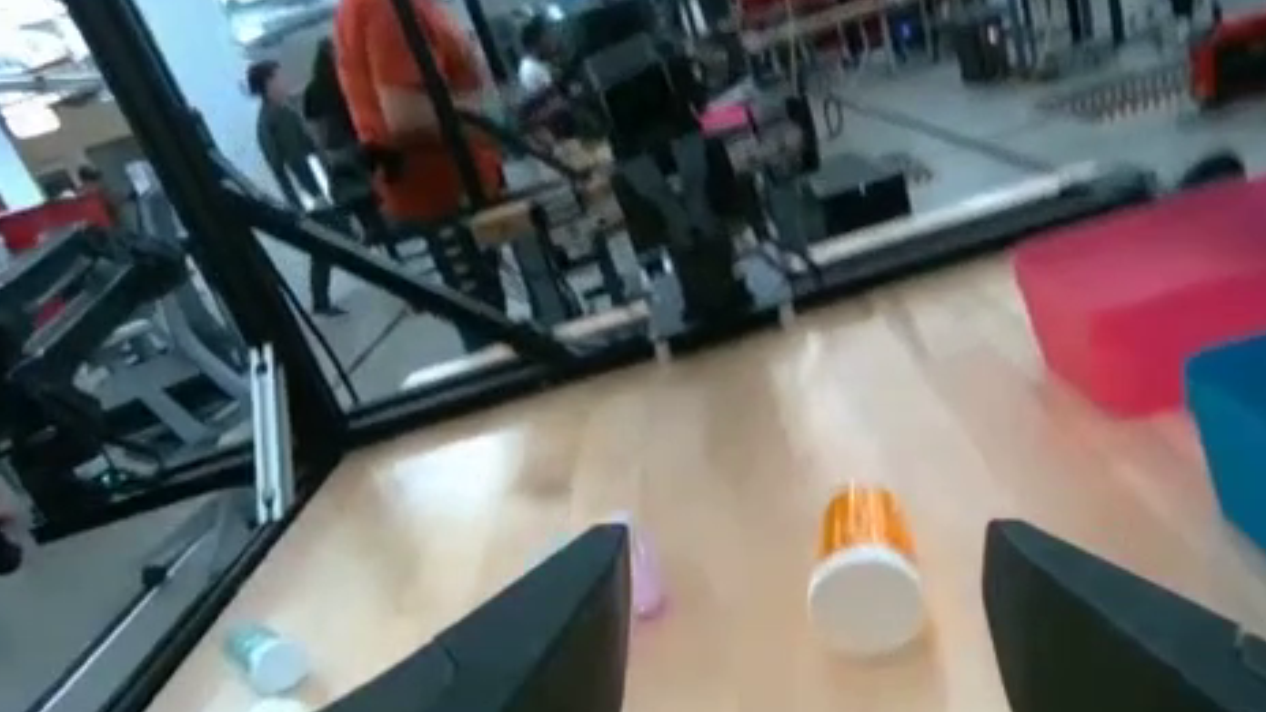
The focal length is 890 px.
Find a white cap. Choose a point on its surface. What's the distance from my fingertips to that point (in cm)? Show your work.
Where the fingertips would meet: pixel (827, 564), depth ~ 10.9 cm
White cap: pixel (866, 593), depth ~ 33.5 cm
Forward = object depth - fingertip depth = 33.5 - 10.9 = 22.6 cm
Right of the fingertips ~ 3.7 cm
Down from the fingertips ~ 4.9 cm
Distance = sqrt(forward**2 + right**2 + down**2) = sqrt(22.6**2 + 3.7**2 + 4.9**2) = 23.4 cm
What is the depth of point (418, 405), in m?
0.774
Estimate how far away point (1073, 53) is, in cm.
441.9
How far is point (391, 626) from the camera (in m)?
0.478
